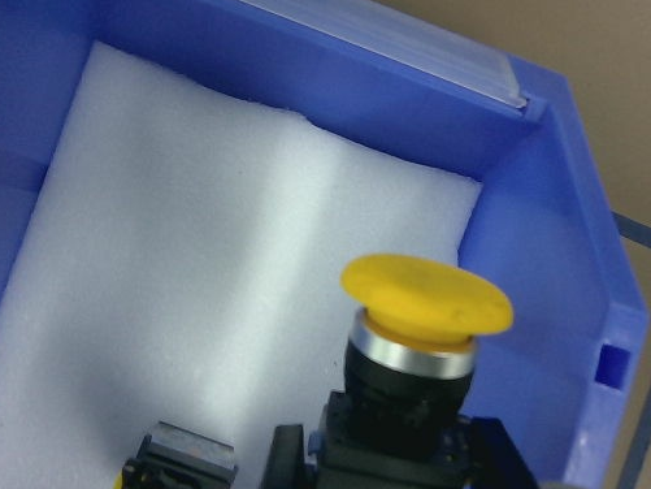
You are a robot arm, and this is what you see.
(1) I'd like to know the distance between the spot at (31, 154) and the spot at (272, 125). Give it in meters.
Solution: Roughly 0.091 meters.
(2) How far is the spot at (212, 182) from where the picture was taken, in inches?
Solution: Roughly 9.8 inches.
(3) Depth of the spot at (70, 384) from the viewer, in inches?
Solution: Roughly 9.6 inches.
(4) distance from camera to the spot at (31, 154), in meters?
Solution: Roughly 0.223 meters.
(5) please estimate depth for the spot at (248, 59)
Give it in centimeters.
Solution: Roughly 23.1 centimeters.
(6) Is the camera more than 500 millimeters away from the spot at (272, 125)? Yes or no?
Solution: No.
